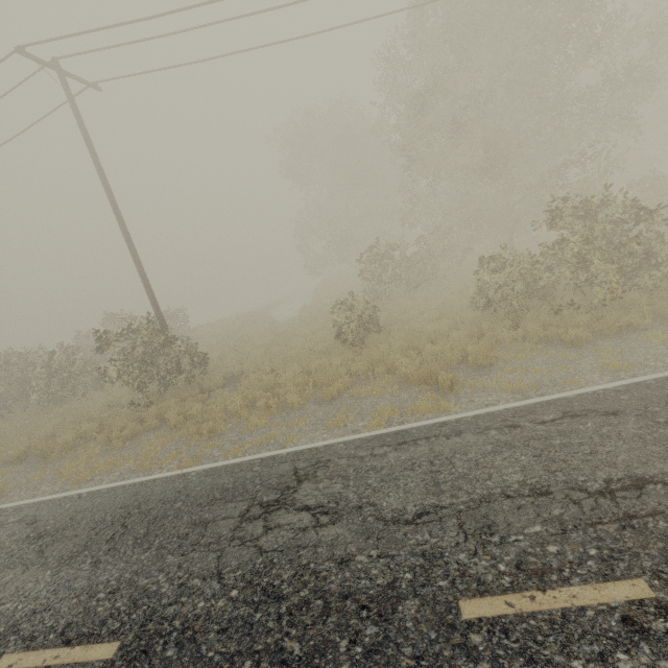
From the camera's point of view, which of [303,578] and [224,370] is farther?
[224,370]

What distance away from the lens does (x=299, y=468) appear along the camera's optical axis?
6.52 meters

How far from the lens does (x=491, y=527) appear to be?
165 inches

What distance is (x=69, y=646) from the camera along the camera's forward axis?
4.23 metres

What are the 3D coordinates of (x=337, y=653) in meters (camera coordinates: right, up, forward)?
(0.04, -3.22, 3.36)

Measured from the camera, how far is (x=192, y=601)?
435cm

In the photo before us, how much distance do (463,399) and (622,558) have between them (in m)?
4.21

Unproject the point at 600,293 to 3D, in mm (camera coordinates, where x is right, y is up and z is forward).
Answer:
(7155, 1078, 8961)

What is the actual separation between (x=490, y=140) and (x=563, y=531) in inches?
688

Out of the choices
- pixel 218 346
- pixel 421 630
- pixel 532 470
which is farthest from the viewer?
pixel 218 346

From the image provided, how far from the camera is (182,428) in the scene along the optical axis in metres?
10.4

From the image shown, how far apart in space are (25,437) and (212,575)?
13.1m

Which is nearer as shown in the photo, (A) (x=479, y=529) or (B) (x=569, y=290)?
(A) (x=479, y=529)

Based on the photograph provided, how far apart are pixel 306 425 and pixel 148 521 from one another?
3.73 metres

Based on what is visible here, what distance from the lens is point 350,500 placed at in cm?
529

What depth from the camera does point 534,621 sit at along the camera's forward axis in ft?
10.4

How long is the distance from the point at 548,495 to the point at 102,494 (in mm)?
8905

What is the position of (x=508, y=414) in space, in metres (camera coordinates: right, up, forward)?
(3.31, -1.53, 6.33)

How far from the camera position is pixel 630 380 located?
6328 millimetres

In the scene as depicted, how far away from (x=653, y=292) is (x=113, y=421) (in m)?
17.5

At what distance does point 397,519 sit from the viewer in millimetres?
4695

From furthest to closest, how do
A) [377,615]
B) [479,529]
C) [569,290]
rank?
1. [569,290]
2. [479,529]
3. [377,615]

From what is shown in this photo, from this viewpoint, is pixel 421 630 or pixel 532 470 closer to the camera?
pixel 421 630
